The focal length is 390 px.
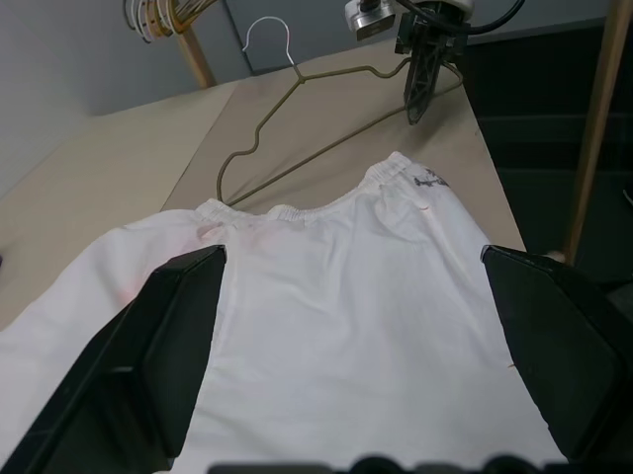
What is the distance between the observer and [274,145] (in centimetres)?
51.2

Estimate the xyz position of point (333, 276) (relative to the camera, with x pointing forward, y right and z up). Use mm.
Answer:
(295, 14, -30)

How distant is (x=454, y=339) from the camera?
23.0 centimetres

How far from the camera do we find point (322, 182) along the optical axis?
1.379 ft

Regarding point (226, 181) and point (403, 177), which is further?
point (226, 181)

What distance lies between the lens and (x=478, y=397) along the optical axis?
0.684 ft

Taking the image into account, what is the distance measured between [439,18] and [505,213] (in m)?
0.174

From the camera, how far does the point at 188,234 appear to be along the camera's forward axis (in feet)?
1.209

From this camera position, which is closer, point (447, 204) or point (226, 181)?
point (447, 204)

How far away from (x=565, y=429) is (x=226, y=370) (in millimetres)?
235

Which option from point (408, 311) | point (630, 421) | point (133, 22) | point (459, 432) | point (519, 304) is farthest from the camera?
point (133, 22)

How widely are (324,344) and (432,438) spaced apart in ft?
0.292

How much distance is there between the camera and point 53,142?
29.61 inches

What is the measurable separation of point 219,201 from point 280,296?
0.154 m

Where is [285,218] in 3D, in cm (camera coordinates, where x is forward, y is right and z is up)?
(36.1, -2.8, 1.7)

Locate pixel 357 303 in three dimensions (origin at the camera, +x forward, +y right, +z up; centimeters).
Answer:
(26.0, 2.8, -4.4)

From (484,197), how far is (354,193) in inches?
4.43

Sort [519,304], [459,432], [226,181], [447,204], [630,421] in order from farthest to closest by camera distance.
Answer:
[226,181], [447,204], [459,432], [519,304], [630,421]

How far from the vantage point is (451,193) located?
0.307 metres

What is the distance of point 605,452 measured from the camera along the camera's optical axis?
6.4 cm

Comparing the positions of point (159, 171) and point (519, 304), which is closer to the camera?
point (519, 304)

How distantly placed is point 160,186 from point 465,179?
14.89 inches

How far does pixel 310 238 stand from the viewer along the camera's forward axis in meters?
0.323
